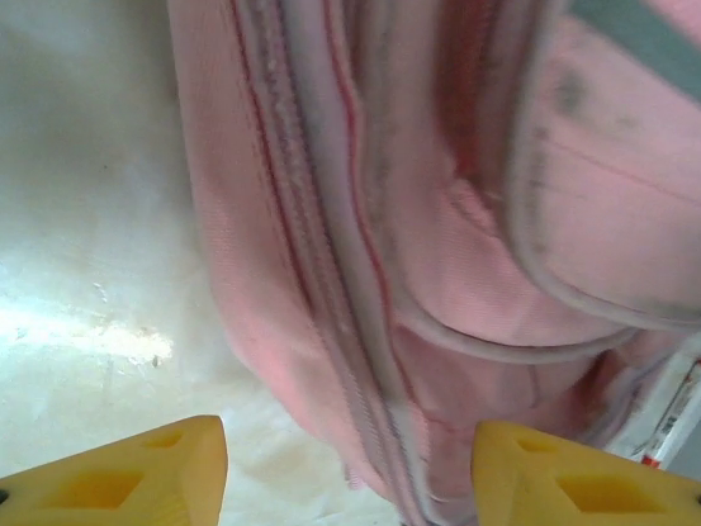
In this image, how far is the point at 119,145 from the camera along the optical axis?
0.12 m

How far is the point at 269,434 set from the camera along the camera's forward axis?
7.26 inches

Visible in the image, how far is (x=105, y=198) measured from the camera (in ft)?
0.39

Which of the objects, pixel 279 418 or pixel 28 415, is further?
pixel 279 418

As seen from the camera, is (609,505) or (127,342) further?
(127,342)

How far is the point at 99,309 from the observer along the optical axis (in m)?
0.13

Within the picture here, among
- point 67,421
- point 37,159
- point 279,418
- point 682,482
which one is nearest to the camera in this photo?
point 682,482

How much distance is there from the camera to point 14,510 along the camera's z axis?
60 millimetres

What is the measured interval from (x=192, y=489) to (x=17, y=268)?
0.07 m

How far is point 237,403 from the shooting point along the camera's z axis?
0.17 meters

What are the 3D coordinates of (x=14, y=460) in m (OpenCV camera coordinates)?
(-0.092, 0.054, 0.134)

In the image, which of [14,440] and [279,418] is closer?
[14,440]

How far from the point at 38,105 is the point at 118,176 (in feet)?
0.07

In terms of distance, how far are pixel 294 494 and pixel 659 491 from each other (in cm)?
17.0

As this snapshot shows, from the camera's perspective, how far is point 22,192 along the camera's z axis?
0.11 m

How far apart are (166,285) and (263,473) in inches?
3.70

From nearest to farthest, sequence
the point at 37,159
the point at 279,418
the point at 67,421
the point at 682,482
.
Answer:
the point at 682,482
the point at 37,159
the point at 67,421
the point at 279,418

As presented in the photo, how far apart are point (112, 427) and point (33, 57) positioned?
0.335ft

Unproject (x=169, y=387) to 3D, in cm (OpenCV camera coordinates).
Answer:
(-5.6, 3.8, 15.2)

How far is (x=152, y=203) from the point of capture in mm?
126

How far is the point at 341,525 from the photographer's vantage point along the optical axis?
238mm

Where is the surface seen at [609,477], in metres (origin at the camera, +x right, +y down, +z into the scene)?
(0.037, 0.031, 0.072)

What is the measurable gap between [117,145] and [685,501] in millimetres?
125
